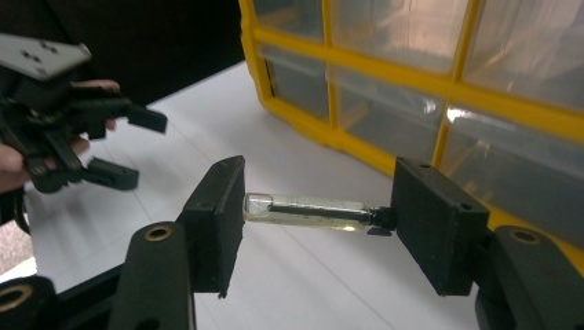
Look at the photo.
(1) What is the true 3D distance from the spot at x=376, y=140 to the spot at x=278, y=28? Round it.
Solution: 0.16 m
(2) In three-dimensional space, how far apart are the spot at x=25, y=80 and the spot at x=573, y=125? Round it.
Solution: 0.37 m
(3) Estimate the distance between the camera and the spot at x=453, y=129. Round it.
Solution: 0.22 m
